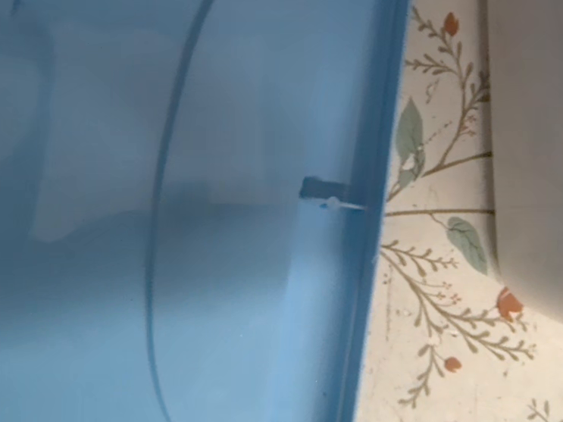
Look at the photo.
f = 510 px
Distance of the surface at (265,88) from the lens in cm? Just the number.
16.3
Say the depth of the blue lid seen at (20,215). (in cm) Just the number.
15.3
